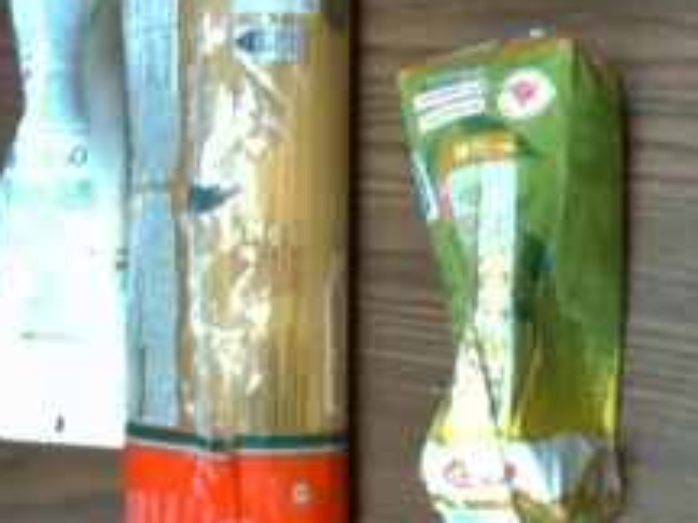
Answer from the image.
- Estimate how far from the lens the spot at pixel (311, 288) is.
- 0.338 m
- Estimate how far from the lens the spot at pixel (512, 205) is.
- 0.272 m
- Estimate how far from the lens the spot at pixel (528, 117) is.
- 0.277 m
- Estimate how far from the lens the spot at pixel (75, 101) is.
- 0.375 m
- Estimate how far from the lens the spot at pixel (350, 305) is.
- 0.358 m
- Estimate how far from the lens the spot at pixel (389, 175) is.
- 0.351 m
